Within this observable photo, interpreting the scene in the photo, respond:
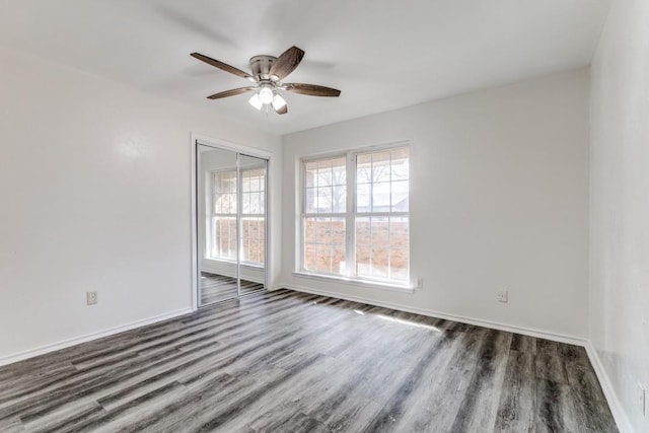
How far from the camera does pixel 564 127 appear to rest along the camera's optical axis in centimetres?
277

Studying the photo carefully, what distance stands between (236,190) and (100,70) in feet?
6.68

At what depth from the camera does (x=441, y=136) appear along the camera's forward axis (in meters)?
3.47

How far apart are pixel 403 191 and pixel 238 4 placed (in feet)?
8.77

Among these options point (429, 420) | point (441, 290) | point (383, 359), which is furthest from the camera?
point (441, 290)

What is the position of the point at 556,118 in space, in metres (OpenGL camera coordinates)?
(2.17, 0.92, -2.81)

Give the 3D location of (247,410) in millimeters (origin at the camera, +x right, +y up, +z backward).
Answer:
(-467, -1182, -1831)

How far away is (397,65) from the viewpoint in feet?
8.77

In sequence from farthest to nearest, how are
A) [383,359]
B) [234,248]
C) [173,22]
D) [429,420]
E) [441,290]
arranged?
1. [234,248]
2. [441,290]
3. [383,359]
4. [173,22]
5. [429,420]

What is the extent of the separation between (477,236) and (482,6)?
2.14 m

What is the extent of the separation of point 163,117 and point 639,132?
394cm

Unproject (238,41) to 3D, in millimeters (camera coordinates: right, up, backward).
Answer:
(-654, 1338, -2289)

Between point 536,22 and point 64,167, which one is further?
point 64,167

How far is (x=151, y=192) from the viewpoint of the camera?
3.31 meters

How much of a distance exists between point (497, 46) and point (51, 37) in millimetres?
3404

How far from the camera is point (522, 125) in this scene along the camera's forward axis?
2975 mm

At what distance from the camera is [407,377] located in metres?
2.20

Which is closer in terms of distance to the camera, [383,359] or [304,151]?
[383,359]

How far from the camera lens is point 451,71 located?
9.13ft

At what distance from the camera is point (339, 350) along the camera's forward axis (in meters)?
2.64

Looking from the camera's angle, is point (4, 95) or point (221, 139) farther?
point (221, 139)

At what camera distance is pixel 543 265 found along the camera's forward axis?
2879mm

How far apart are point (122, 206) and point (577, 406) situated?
4038mm
